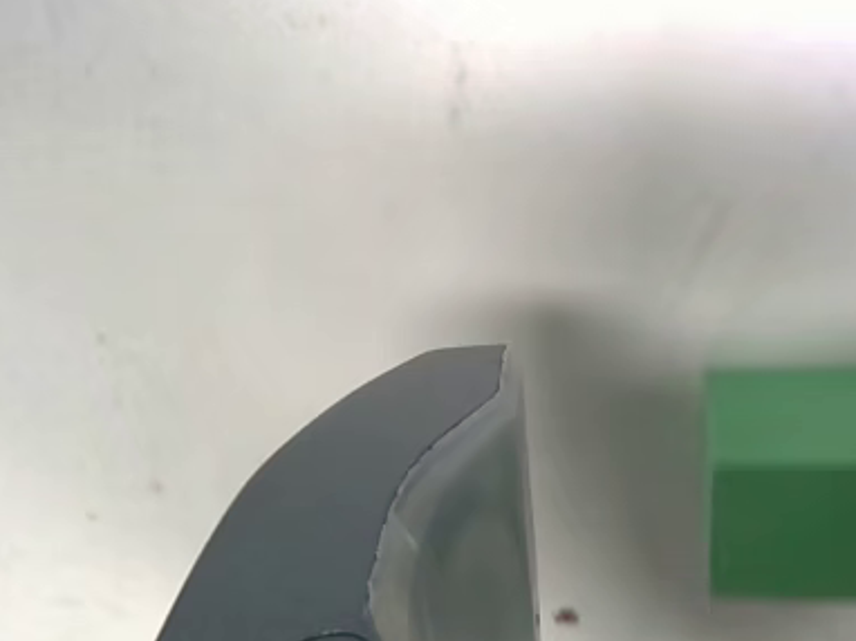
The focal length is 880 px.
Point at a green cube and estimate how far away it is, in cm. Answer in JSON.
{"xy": [805, 478], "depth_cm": 18.1}
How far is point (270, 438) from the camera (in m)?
0.244
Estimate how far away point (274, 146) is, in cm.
19.5
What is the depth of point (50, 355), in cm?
23.8
